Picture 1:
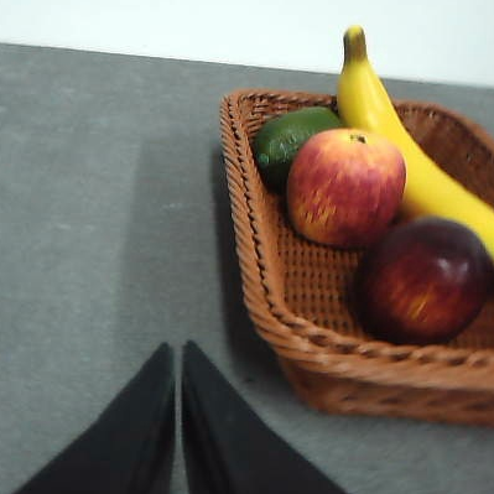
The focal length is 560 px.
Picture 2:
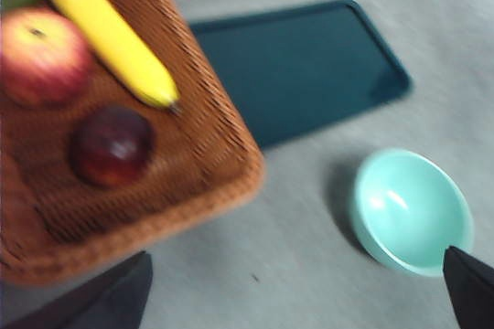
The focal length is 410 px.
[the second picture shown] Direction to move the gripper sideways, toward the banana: left.
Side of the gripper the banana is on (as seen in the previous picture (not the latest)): right
